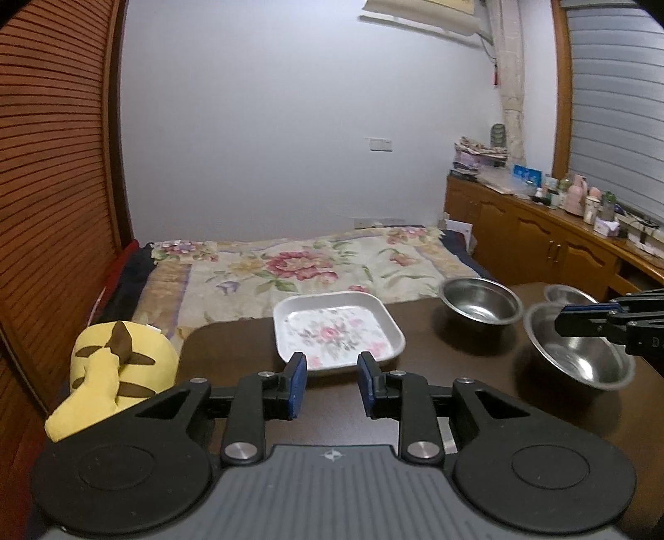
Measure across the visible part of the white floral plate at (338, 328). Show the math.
Physical size ~ 14.9 cm
Opposite edges: (274, 338), (397, 325)
Size in the image = sqrt((397 - 274)**2 + (338 - 325)**2) = 124 px
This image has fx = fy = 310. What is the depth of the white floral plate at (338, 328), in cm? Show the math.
Depth = focal length * physical size / size in the image = 310 * 14.9 / 124 = 37.2 cm
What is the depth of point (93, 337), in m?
0.405
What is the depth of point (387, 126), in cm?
190.2
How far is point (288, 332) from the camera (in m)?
0.378
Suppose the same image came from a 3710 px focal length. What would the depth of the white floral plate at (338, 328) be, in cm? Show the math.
Depth = focal length * physical size / size in the image = 3710 * 14.9 / 124 = 445.8 cm
